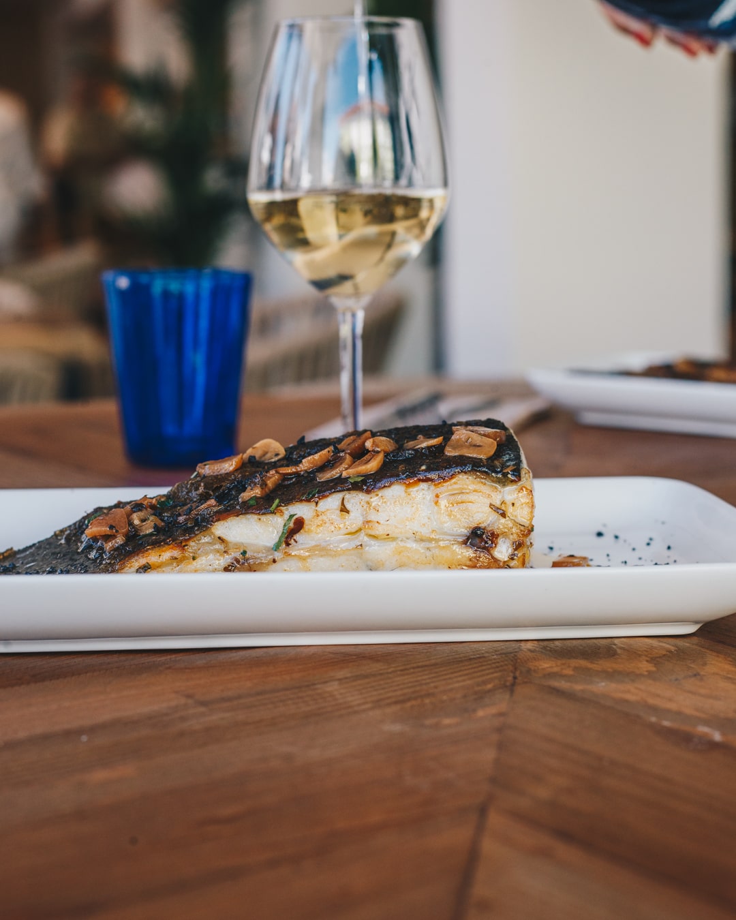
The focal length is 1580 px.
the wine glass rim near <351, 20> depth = 28 inches.
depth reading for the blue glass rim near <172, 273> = 31 inches.
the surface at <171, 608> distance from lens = 21 inches.
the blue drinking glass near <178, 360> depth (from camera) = 31 inches.
